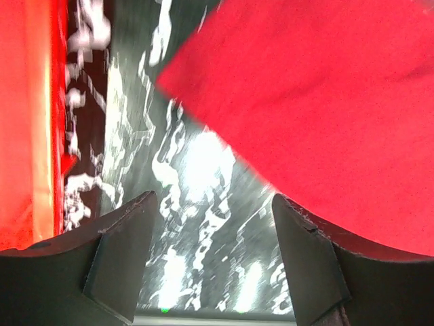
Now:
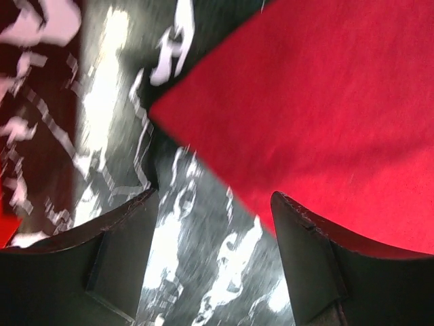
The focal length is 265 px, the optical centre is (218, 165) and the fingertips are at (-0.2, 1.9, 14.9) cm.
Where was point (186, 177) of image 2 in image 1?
[178, 121]
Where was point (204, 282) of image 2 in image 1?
[200, 210]
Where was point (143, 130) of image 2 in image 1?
[147, 92]
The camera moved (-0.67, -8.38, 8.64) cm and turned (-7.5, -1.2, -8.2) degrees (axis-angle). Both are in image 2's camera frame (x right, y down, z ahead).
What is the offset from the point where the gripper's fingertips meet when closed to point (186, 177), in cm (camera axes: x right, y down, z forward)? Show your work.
Same point in image 1: (178, 121)
Lens distortion: small
Without the rotation = (178, 121) rotated by (7.5, 1.2, 8.2) degrees = (192, 80)
Disparity in y = 80 - 177 = -97 px
Pixels from centre = 80 - 165 = -85 px
Depth = (focal length · move down - pixels from centre · move ahead) / disparity = (265 · (-8.38) - (-85) · 8.64) / (-97) = (-2220.7 - (-734.4)) / (-97) = -1486.3 / (-97) = 15.3 cm
Right of the camera = (x - centre x) · depth / focal length = (186 - 218) · 15.3 / 265 = -1.8 cm
Down from the camera = (y - centre y) · depth / focal length = (177 - 165) · 15.3 / 265 = 0.7 cm
From the fingertips = (right, down, depth) - fingertips = (-1.8, 0.7, 15.3) - (-0.2, 1.9, 14.9) = (-1.6, -1.2, 0.4) cm
Would the fingertips close on that exact spot? maybe
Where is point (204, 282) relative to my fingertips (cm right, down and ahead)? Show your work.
Same point in image 1: (200, 210)
Lens distortion: small
Without the rotation = (200, 210) rotated by (7.5, 1.2, 8.2) degrees = (202, 172)
Disparity in y = 172 - 282 = -110 px
Pixels from centre = 172 - 165 = 7 px
Depth = (focal length · move down - pixels from centre · move ahead) / disparity = (265 · (-8.38) - 7 · 8.64) / (-110) = (-2220.7 - 60.48) / (-110) = -2281.18 / (-110) = 20.7 cm
Right of the camera = (x - centre x) · depth / focal length = (204 - 218) · 20.7 / 265 = -1.1 cm
Down from the camera = (y - centre y) · depth / focal length = (282 - 165) · 20.7 / 265 = 9.1 cm
From the fingertips = (right, down, depth) - fingertips = (-1.1, 9.1, 20.7) - (-0.2, 1.9, 14.9) = (-0.9, 7.2, 5.8) cm
Would the fingertips close on that exact spot? no
